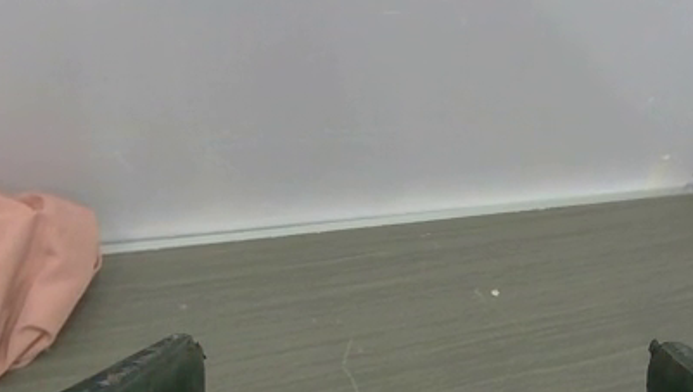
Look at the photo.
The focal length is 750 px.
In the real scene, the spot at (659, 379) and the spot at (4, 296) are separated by 52.5 centimetres, point to point.
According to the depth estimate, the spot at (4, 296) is 56.0 centimetres from the camera.
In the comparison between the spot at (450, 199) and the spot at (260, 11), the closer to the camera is the spot at (260, 11).
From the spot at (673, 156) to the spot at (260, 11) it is 52.7 centimetres.
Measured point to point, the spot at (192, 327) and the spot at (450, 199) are 30.4 centimetres apart.
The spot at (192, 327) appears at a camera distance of 63.3 centimetres.
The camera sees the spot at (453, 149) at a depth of 75.3 centimetres.
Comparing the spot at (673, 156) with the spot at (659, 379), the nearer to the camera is the spot at (659, 379).
